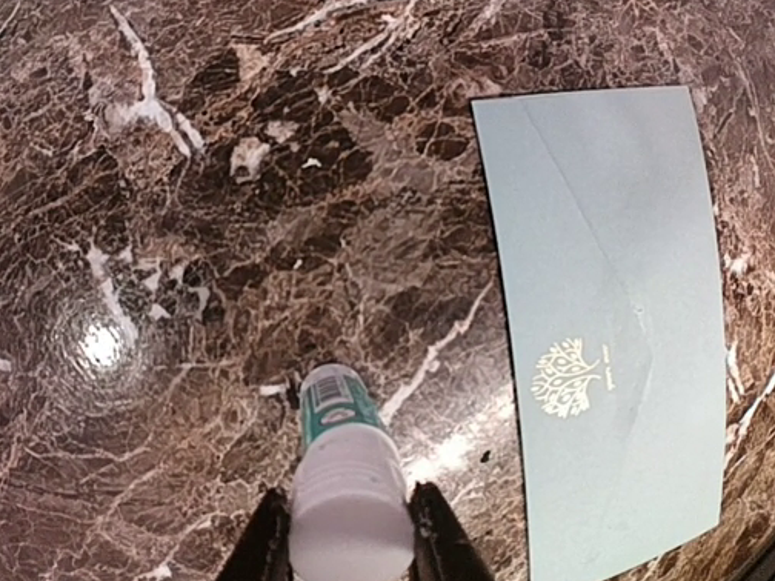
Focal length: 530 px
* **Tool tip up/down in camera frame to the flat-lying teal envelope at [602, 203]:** up
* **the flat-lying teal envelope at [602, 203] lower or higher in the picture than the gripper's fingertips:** higher
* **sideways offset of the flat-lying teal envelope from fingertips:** right: 100 millimetres
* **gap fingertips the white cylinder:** 13 millimetres
